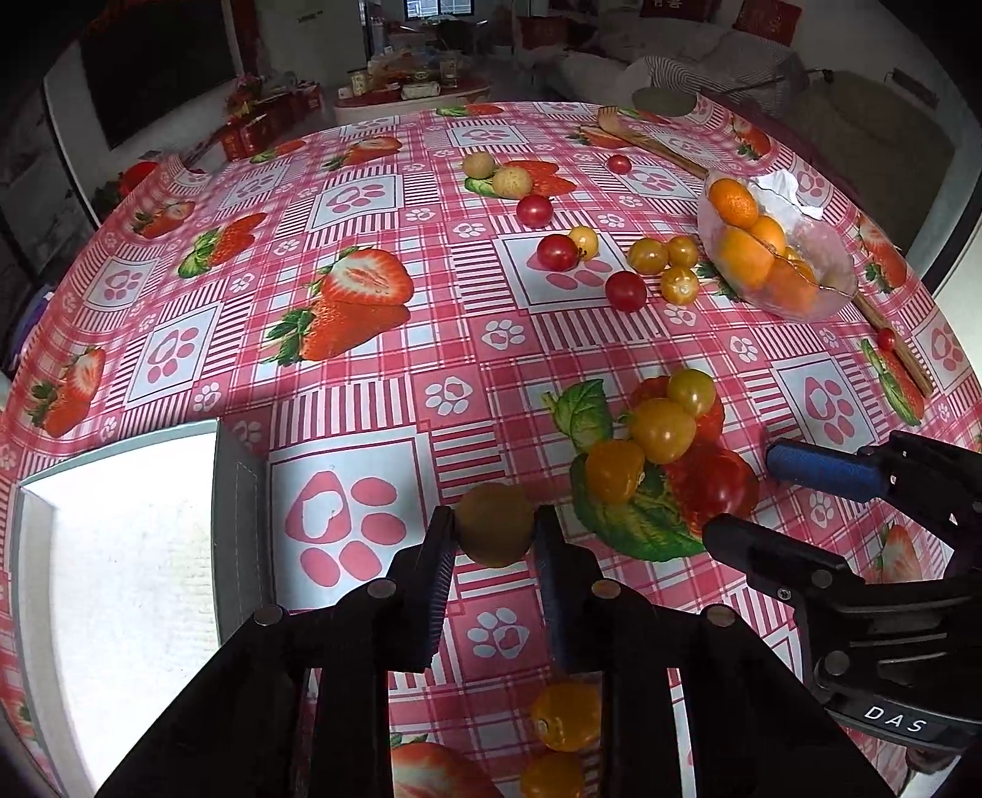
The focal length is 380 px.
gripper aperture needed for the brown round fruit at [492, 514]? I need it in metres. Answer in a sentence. The estimated width of the brown round fruit at [492, 514] is 0.023 m.
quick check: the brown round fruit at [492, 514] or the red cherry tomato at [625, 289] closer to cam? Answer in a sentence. Of the brown round fruit at [492, 514] and the red cherry tomato at [625, 289], the shallower in depth is the brown round fruit.
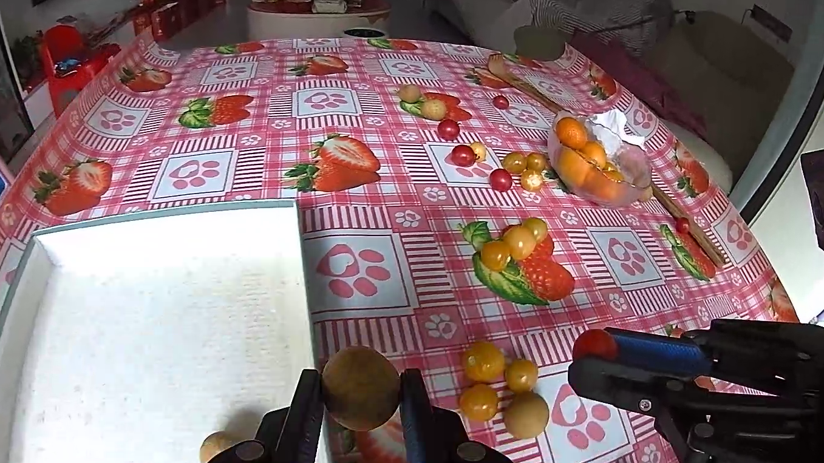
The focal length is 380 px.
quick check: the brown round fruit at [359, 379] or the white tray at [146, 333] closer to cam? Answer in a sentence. Of the brown round fruit at [359, 379] and the white tray at [146, 333], the shallower in depth is the brown round fruit.
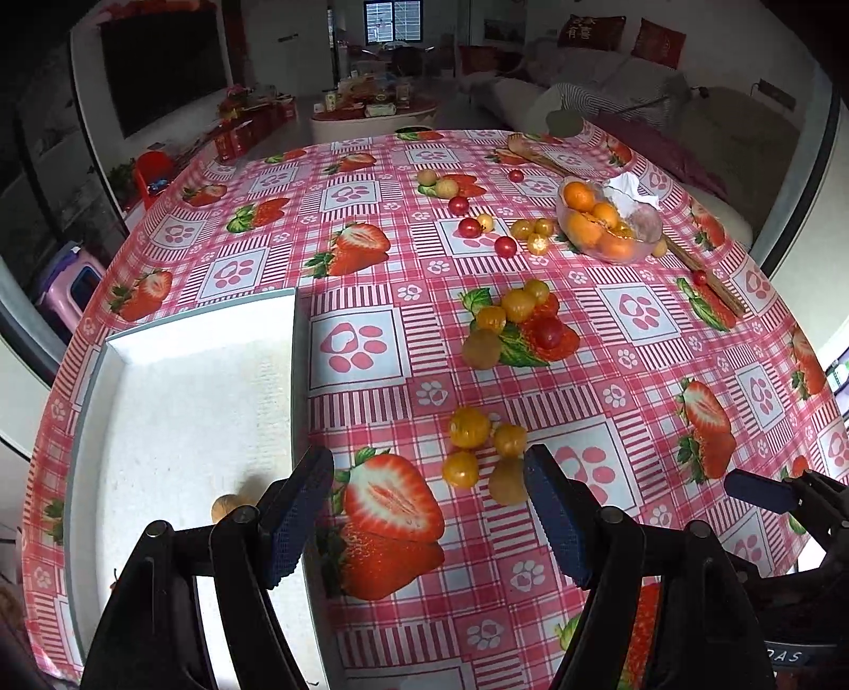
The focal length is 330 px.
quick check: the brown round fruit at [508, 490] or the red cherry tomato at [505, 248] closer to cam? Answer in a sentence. Of the brown round fruit at [508, 490] and the red cherry tomato at [505, 248], the shallower in depth is the brown round fruit.
